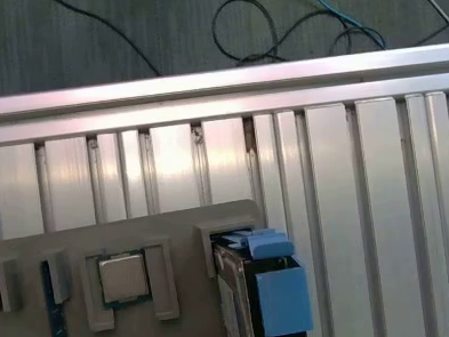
Which of the small square silver chip at column 123, row 278 or the disk could the wrist camera touch with a shorter straight move?
=> The disk.
Would a gripper nudging the blue strip straight to the image's vertical midline push it left or right?
=> Right.
Reading across the image the way English is read, which one comes earlier, the disk or the blue strip?
=> The blue strip.
Would it be accurate to say the disk is farther from the camera than the blue strip?
=> No.
If x runs from the photo's left edge rightward, is the small square silver chip at column 123, row 278's x minus the disk's x positive?
=> No.
Starting from the middle of the photo, should the arm slide right or left to touch the holder at column 135, row 237?
=> Left.
